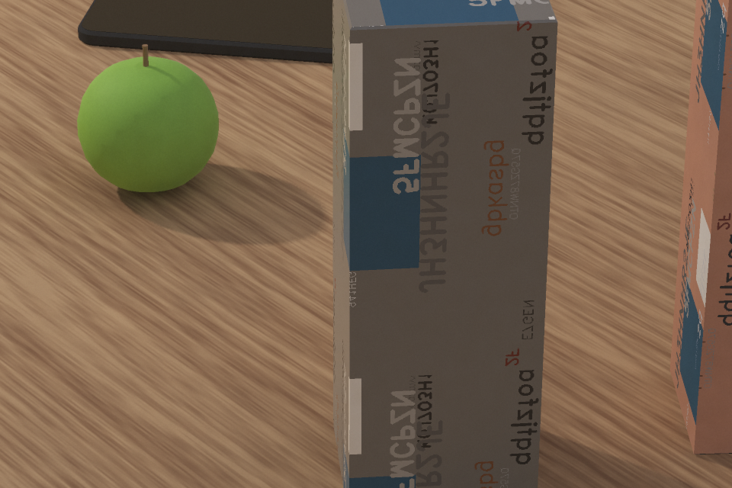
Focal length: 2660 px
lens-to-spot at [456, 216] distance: 932 mm
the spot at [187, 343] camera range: 1107 mm
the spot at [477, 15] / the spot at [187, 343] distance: 262 mm
